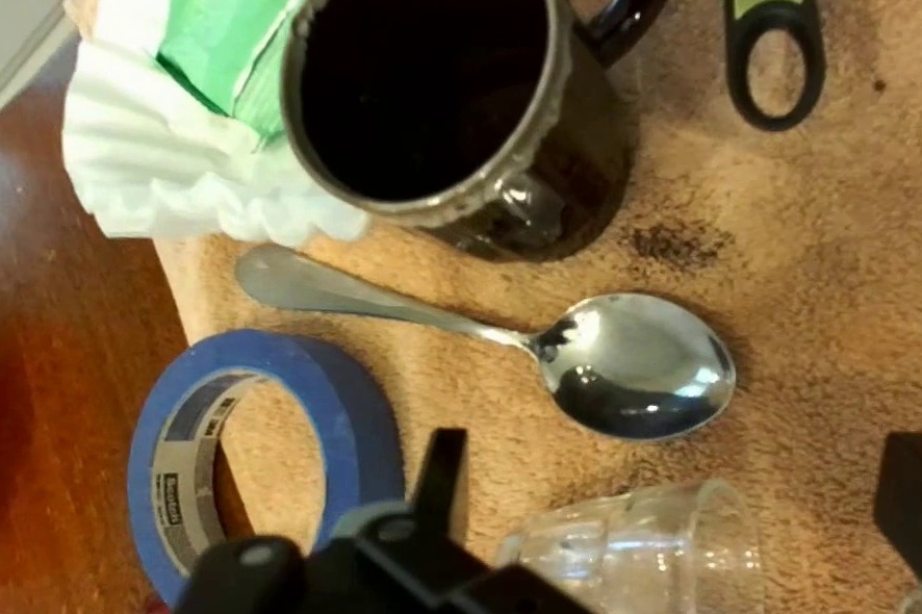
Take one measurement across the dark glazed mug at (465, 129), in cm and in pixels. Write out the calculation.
Real size ~ 9.7 cm
Endpoints: (287, 129), (628, 129)
Apparent size = 628 - 287 = 341 px
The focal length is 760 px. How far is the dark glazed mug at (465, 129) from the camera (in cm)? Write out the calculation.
Depth = focal length * real size / apparent size = 760 * 9.7 / 341 = 21.6 cm
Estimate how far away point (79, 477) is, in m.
0.339
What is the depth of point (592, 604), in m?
0.231
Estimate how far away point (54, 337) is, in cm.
35.5
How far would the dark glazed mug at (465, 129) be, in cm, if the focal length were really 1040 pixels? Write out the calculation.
Depth = focal length * real size / apparent size = 1040 * 9.7 / 341 = 29.6 cm
